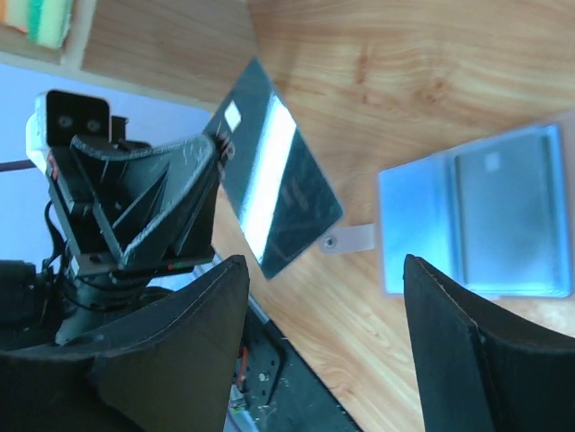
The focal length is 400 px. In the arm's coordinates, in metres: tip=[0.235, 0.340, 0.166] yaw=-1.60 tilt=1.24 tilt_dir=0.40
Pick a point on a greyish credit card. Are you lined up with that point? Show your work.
Greyish credit card: pixel (283, 199)
Going straight down, the gripper lands at: (500, 272)
Error right in the picture ≈ -0.021 m
Error up in the picture ≈ 0.030 m
Picture right, in the arm's axes = (cos(yaw), sin(yaw)) = (cos(-1.60), sin(-1.60)) = (-0.029, -1.000)
Picture up, in the arm's axes = (-sin(yaw), cos(yaw)) = (1.000, -0.029)
Move = error right · picture right + error up · picture up = -0.021 · (-0.029, -1.000) + 0.030 · (1.000, -0.029) = (0.031, 0.020) m
Goal = tip + move = (0.235, 0.340) + (0.031, 0.020) = (0.266, 0.360) m
Length of the move = √(0.031² + 0.020²) = 0.037 m
Lined up (within 0.02 m)? 0.037 ≥ 0.02, so no
